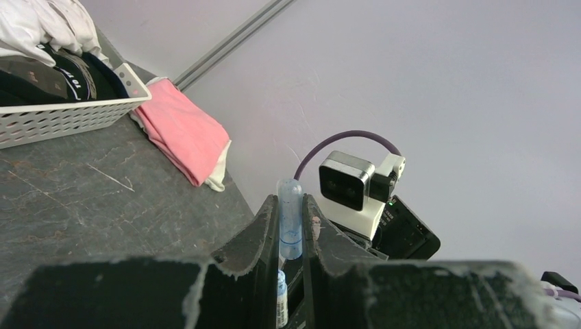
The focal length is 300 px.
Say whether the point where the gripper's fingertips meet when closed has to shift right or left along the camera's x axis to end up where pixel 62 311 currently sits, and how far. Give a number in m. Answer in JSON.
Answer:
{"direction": "left", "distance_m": 0.022}

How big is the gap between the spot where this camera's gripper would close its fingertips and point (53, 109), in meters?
0.252

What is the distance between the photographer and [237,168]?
0.796 meters

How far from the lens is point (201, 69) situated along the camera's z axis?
2.707ft

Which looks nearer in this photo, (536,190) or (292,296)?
(292,296)

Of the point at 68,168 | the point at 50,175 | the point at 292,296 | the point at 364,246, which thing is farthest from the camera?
the point at 68,168

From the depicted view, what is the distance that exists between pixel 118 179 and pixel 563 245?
0.843 metres

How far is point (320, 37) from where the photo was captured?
766 millimetres

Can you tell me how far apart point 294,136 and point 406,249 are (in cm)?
50.9

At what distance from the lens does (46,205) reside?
0.962ft

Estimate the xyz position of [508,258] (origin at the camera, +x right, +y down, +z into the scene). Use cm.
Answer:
(46.6, 20.2, 63.9)

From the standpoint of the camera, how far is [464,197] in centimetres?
66.6

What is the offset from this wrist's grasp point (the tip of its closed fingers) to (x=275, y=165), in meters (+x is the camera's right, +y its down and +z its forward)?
(-0.050, -0.019, 0.624)

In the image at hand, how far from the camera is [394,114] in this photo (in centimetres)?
71.1

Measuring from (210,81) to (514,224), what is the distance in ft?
2.710

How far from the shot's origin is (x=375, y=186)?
245 millimetres

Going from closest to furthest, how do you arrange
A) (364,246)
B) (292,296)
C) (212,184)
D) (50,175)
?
(292,296)
(364,246)
(50,175)
(212,184)

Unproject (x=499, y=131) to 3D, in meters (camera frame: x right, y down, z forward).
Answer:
(0.457, -0.075, 0.655)

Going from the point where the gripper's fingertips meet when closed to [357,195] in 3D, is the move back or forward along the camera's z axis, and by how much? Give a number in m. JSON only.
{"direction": "forward", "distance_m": 0.096}

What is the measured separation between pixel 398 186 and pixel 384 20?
40.9 centimetres

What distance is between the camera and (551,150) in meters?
0.628

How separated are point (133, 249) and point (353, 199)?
0.273 metres

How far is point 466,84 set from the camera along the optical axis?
2.219ft

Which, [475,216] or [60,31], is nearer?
[60,31]

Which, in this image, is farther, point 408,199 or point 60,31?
point 408,199

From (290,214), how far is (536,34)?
797 millimetres

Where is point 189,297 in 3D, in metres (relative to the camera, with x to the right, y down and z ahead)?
(-0.011, 0.014, 0.032)
